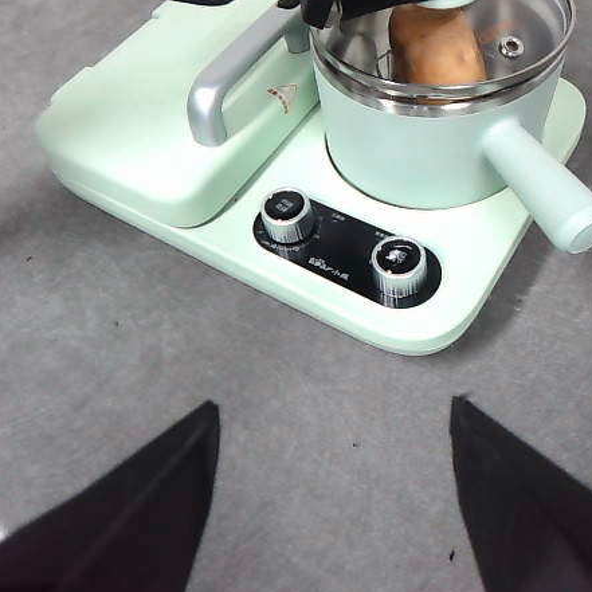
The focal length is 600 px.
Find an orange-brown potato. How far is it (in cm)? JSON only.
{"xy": [432, 42], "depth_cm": 36.3}
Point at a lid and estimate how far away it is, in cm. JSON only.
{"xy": [522, 15], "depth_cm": 37.6}
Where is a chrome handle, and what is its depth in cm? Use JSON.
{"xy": [281, 22], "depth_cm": 41.5}
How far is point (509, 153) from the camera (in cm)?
33.6
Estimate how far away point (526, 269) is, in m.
0.43
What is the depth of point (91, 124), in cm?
43.6
